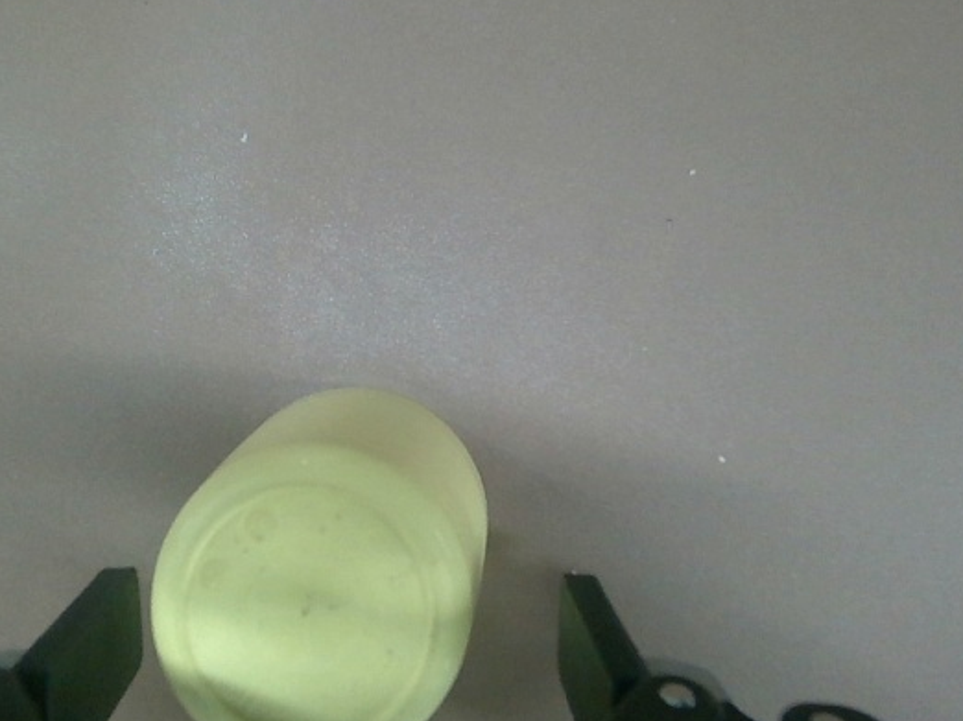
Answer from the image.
1. Does the yellow cup at pixel (318,574) lie closer than 10 centimeters to the tips of the claw? Reply YES or NO.
YES
